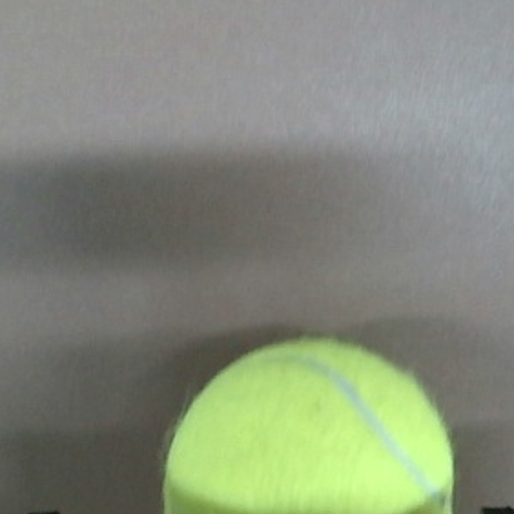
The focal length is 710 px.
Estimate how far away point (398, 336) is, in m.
0.197
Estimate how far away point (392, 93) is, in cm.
18.9
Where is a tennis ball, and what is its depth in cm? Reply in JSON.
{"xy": [308, 485], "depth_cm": 14.8}
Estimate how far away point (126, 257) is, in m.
0.194
